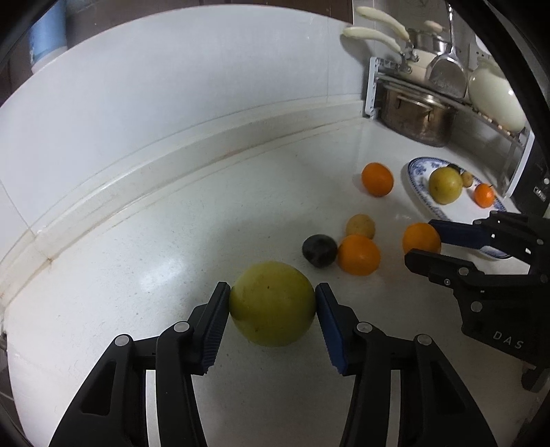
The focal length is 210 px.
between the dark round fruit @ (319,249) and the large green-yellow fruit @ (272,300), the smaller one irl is the dark round fruit.
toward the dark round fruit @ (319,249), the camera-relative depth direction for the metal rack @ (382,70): closer
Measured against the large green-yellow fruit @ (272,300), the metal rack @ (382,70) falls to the right in the image.
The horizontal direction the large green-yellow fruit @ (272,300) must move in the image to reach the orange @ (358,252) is right.
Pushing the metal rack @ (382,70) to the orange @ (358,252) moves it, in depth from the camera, closer
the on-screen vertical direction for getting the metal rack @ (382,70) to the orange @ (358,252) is down
